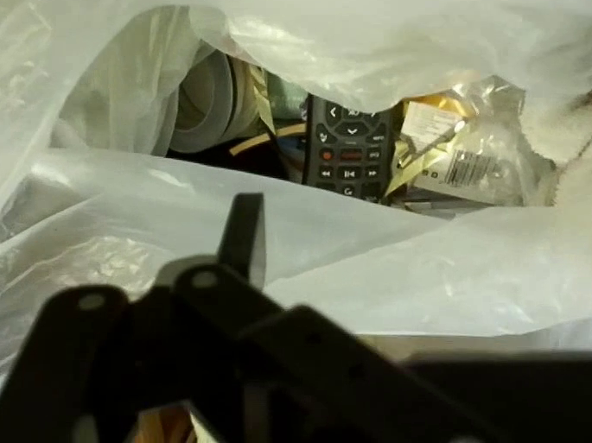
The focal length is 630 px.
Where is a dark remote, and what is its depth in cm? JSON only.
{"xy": [351, 142], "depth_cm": 33.7}
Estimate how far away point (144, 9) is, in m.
0.19
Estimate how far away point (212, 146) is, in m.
0.35
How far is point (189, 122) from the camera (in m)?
0.34
